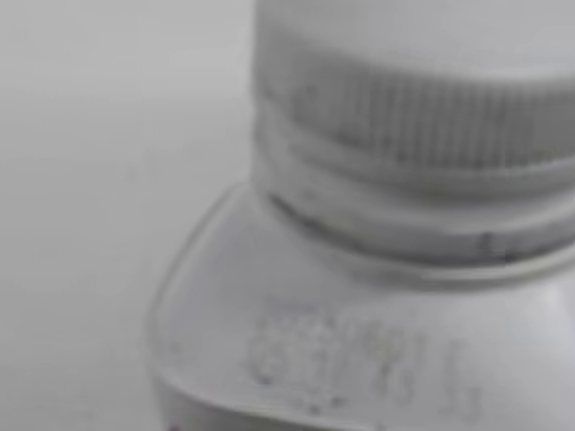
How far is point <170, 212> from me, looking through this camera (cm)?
30.7 centimeters
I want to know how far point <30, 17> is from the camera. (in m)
0.409 meters
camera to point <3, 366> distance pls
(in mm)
252 millimeters
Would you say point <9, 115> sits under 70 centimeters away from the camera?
yes
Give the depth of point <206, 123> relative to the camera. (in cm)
34.8 centimeters
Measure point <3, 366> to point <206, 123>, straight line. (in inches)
4.9 inches
